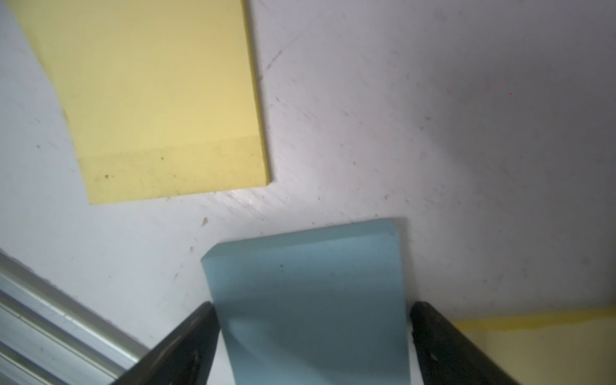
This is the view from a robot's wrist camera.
Can you see if the yellow sticky note at [148, 68] is left of the fingertips? True or false?
Answer:
true
In the image from the wrist camera, what shift lines the gripper up on the light blue sticky note at [306, 290], in m? Tell me briefly.
Answer:
The offset is 0.002 meters left and 0.018 meters up.
Work out whether, in its camera frame, the gripper shifts up or down to point straight at the yellow sticky note at [148, 68]. Tell me briefly.
Answer:
Up, as the camera sees it.
How far ahead, along the approach direction, is the yellow sticky note at [148, 68] from the gripper fingers, in m? Tell me briefly.
Answer:
The yellow sticky note at [148, 68] is 0.027 meters ahead.
